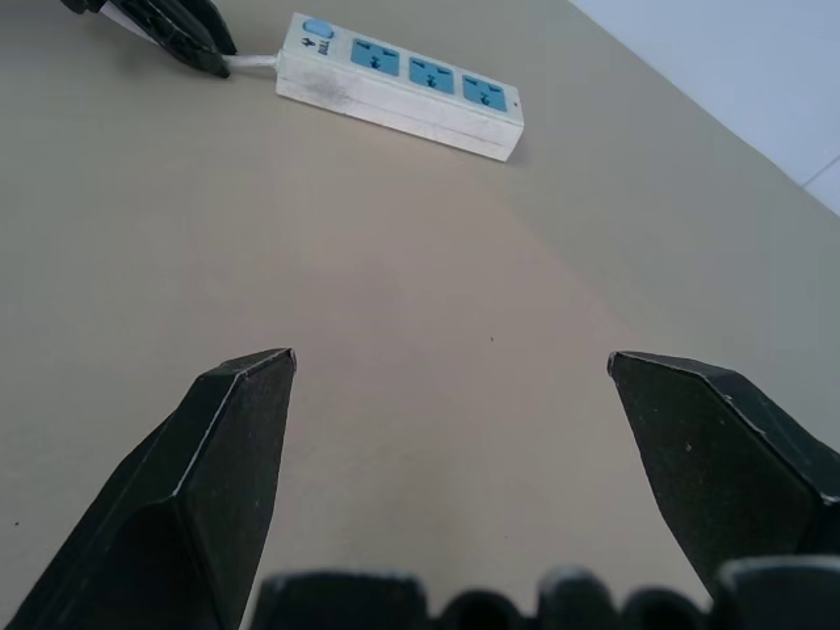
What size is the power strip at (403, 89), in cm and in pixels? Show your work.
Actual size ≈ 17.8 cm
Opposite edges: (281, 51), (523, 126)
Size in pixels = √((523 − 281)² + (126 − 51)²) = 253 px
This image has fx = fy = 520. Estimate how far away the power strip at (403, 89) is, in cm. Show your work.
Depth = focal length × actual size ÷ size in pixels = 520 × 17.8 ÷ 253 = 36.6 cm
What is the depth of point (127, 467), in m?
0.06
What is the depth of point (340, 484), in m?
0.22
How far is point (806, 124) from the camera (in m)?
0.54
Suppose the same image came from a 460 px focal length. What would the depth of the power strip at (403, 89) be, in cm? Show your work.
Depth = focal length × actual size ÷ size in pixels = 460 × 17.8 ÷ 253 = 32.4 cm
